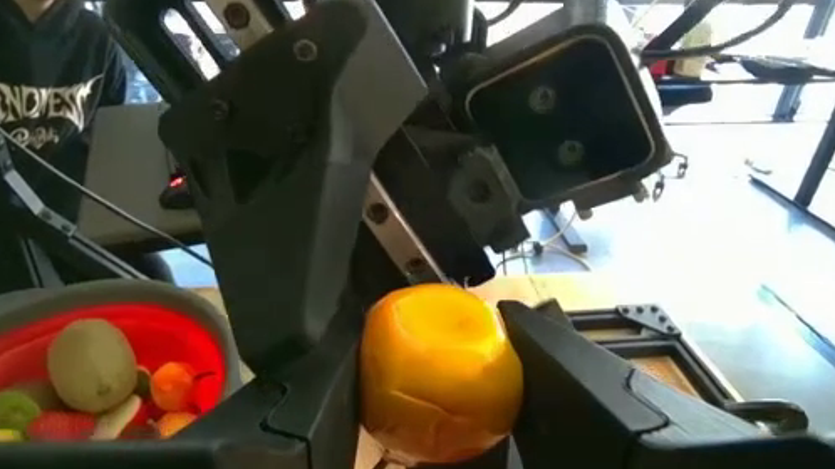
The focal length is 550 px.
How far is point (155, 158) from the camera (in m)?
0.994
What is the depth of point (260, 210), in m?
0.092
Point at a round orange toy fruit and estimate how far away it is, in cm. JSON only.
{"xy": [440, 362], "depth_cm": 8.3}
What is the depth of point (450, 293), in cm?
9.2
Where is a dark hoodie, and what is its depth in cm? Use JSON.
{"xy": [46, 61], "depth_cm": 119.5}
